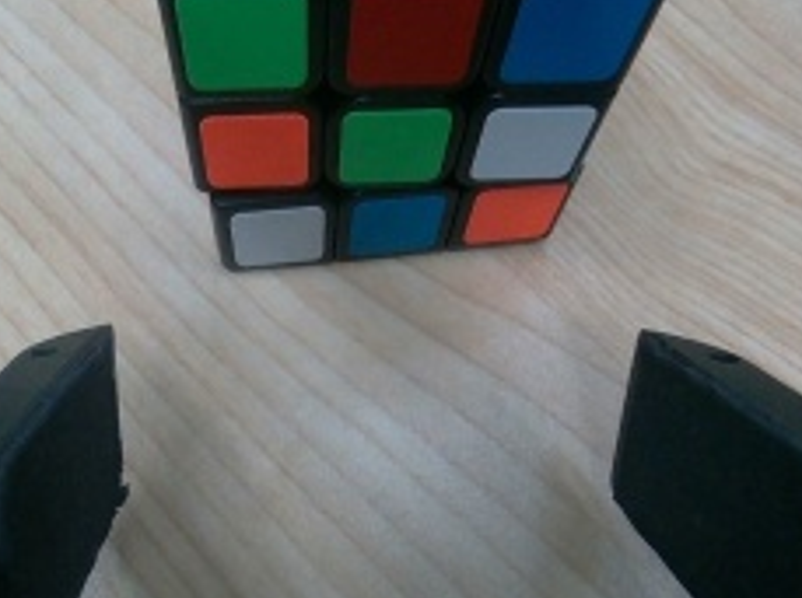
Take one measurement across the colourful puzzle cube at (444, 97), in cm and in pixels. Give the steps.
Real span ~ 5.3 cm
Opposite edges: (180, 97), (611, 97)
Apparent span = 611 - 180 = 431 px
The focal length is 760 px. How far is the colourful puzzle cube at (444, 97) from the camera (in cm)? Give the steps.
Distance from the camera = focal length * real span / apparent span = 760 * 5.3 / 431 = 9.3 cm
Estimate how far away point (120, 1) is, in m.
0.16
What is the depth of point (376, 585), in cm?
10.5
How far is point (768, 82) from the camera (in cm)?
14.8
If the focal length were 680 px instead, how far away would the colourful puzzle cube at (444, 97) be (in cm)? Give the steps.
Distance from the camera = focal length * real span / apparent span = 680 * 5.3 / 431 = 8.4 cm
